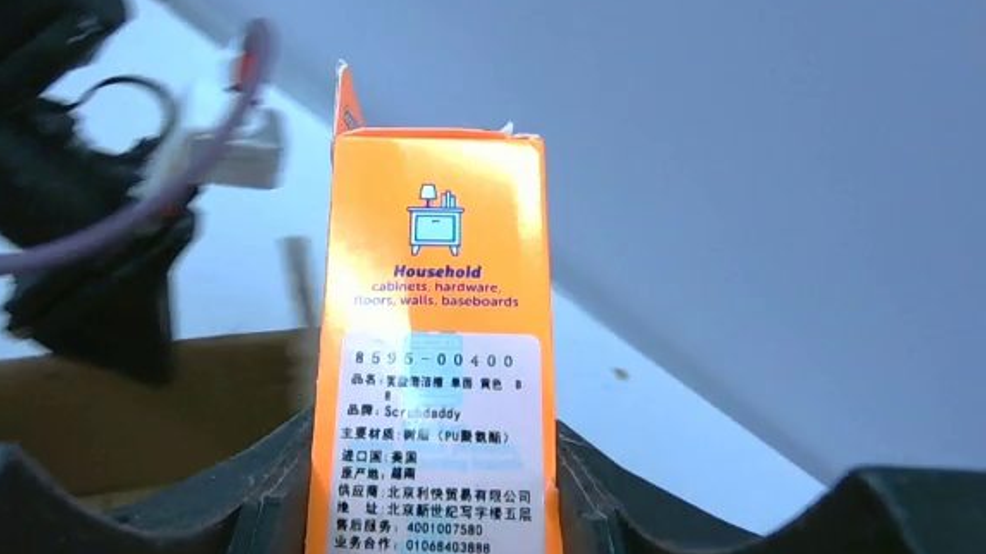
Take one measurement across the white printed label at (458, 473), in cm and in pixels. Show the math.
True span ≈ 3.1 cm
Endpoints: (332, 473), (542, 473)
Span in the image = 542 − 332 = 210 px
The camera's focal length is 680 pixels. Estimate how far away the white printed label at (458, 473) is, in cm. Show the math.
Distance from the camera = focal length × true span ÷ span in the image = 680 × 3.1 ÷ 210 = 10.0 cm
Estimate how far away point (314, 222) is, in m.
0.667
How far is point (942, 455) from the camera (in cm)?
58.7
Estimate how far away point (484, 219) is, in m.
0.113
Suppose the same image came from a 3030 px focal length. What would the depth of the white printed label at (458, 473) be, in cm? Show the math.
Distance from the camera = focal length × true span ÷ span in the image = 3030 × 3.1 ÷ 210 = 44.7 cm
